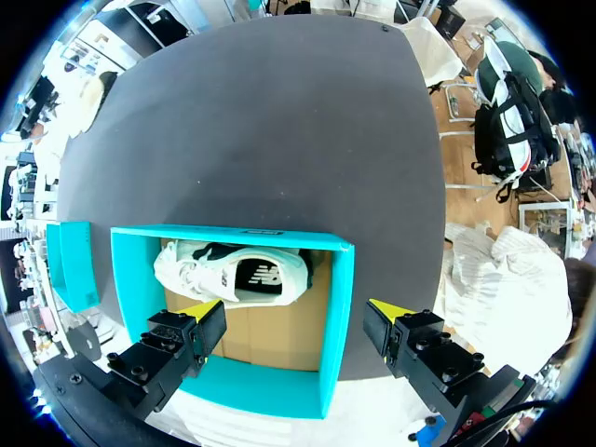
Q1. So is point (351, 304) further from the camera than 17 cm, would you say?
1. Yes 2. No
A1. 1

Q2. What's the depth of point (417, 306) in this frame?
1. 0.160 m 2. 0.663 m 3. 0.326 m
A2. 3

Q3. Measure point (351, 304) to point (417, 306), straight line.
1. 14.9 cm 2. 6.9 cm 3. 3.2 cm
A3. 1

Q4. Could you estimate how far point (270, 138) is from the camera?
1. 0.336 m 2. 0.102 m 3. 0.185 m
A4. 1

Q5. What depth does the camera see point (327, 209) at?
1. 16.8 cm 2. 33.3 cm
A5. 2

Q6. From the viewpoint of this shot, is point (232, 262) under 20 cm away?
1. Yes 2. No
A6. 2

